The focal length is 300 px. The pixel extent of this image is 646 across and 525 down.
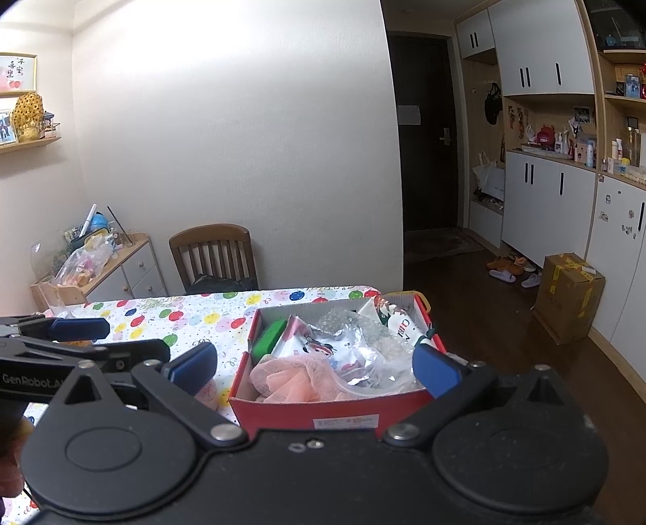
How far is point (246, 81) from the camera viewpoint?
3.573ft

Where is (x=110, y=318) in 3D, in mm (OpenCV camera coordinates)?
(-618, 125, 737)

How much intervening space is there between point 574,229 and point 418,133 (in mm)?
1792

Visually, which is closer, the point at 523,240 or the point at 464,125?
the point at 523,240

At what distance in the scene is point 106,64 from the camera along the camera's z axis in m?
0.945

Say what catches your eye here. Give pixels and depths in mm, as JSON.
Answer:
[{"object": "red box", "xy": [334, 408], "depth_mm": 317}]

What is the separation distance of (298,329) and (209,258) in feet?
3.738

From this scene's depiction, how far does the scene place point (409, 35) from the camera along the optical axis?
2.079 m

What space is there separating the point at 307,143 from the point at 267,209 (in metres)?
0.356

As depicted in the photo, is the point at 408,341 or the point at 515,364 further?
the point at 515,364

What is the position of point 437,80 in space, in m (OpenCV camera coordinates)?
(1.194, -1.936, 2.351)

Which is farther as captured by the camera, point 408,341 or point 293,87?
point 293,87

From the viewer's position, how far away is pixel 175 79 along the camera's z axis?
3.441ft

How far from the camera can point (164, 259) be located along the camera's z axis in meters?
1.441

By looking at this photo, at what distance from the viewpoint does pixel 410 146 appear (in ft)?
8.716

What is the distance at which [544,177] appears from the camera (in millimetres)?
1542

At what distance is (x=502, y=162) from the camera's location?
2.088 meters

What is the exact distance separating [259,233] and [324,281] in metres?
0.403
